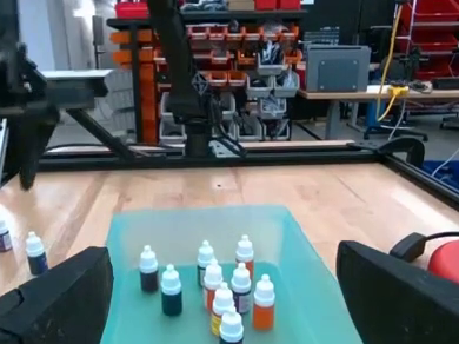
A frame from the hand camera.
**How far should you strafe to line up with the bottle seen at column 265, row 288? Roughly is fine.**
5 cm right

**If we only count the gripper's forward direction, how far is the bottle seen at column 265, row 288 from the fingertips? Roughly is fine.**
about 17 cm

